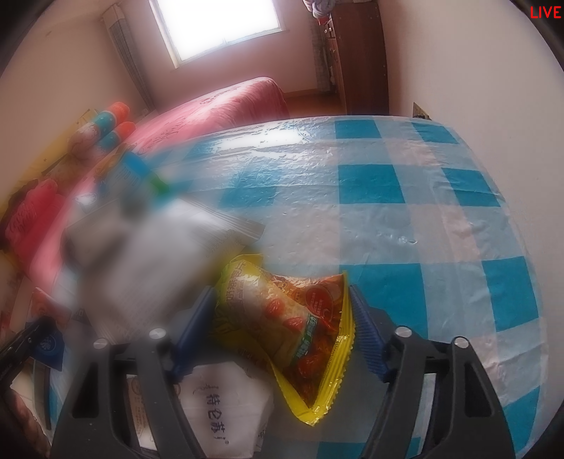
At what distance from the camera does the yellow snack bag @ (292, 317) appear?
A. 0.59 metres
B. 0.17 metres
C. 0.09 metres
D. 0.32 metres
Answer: C
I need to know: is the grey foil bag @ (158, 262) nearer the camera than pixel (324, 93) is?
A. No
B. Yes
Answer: B
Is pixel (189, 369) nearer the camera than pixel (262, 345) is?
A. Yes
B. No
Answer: A
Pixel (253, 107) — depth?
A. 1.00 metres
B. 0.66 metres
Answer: A
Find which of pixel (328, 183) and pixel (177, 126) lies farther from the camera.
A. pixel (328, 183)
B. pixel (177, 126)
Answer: B
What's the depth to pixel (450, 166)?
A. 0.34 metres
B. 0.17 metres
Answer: B
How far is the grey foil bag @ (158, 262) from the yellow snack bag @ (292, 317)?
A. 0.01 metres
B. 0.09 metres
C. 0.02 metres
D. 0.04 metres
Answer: B
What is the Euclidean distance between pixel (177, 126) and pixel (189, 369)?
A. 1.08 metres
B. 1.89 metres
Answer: A
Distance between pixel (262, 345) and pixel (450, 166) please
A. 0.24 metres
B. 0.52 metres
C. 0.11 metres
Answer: A
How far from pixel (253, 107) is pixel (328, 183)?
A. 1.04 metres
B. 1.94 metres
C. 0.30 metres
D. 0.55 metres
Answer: A
